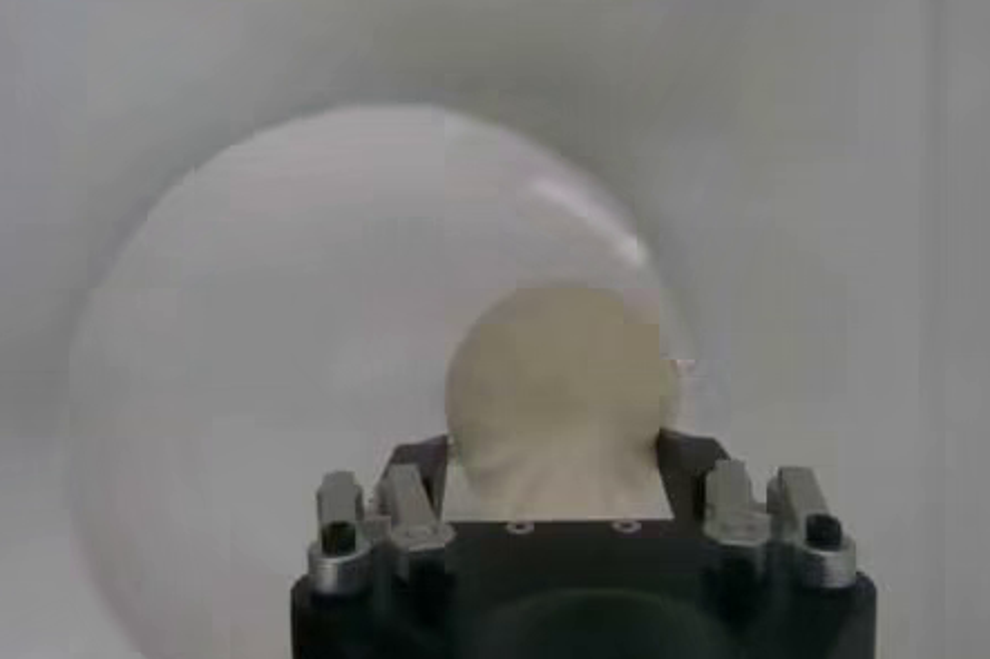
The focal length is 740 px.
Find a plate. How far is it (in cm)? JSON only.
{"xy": [251, 354], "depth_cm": 35.8}
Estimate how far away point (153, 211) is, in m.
0.333
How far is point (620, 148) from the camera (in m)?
0.427
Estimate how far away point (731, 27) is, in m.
0.452
